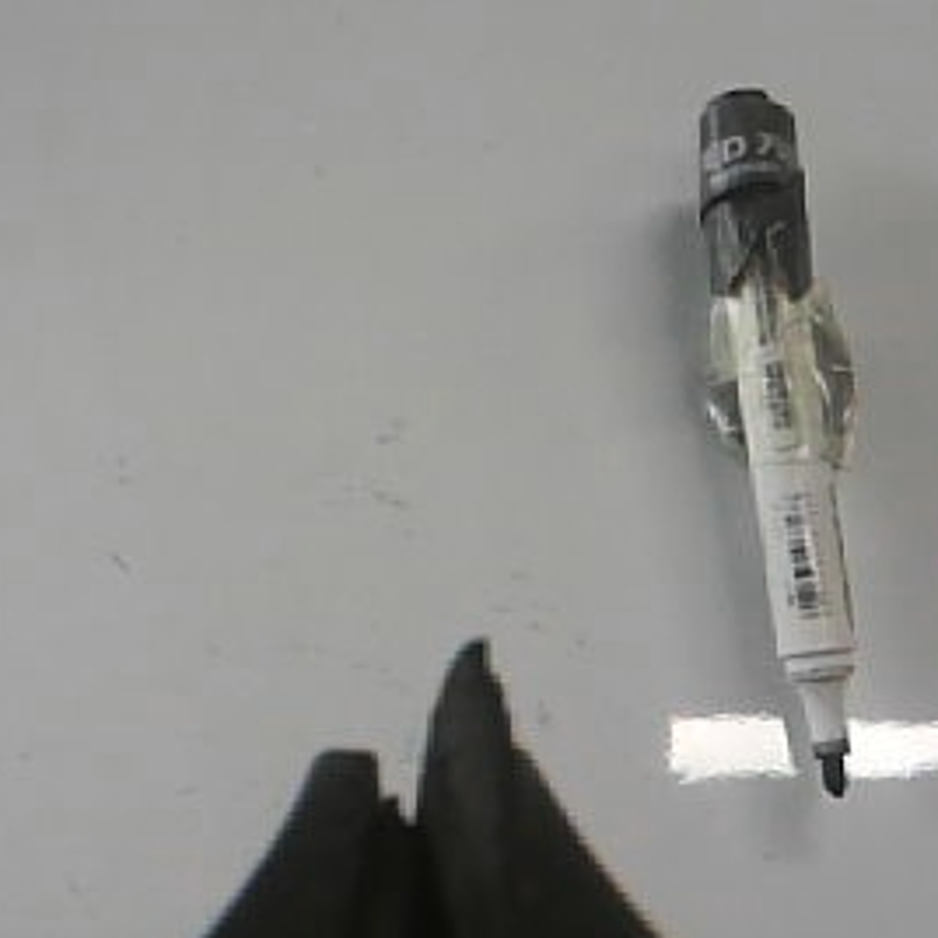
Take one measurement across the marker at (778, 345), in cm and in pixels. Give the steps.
Physical span: about 11.4 cm
Edge pixels: (769, 95), (791, 682)
Apparent span = sqrt((791 - 769)^2 + (682 - 95)^2) = 587 px
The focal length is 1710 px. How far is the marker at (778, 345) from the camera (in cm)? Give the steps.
Depth = focal length * physical span / apparent span = 1710 * 11.4 / 587 = 33.2 cm
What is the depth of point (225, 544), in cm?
35.5
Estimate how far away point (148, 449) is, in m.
0.36
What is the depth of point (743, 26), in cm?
37.1
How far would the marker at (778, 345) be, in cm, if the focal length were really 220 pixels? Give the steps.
Depth = focal length * physical span / apparent span = 220 * 11.4 / 587 = 4.3 cm
